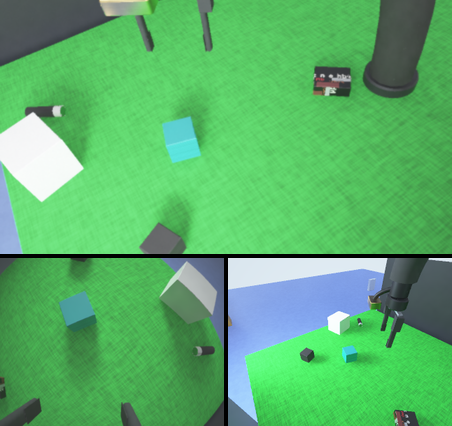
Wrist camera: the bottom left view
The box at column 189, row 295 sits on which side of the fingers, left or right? Looks like right.
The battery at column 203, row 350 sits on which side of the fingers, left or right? Looks like right.
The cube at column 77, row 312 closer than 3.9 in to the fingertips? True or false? False
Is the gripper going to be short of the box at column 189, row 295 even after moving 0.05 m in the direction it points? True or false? False
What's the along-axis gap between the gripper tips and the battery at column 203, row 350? The battery at column 203, row 350 is 3.2 in ahead.
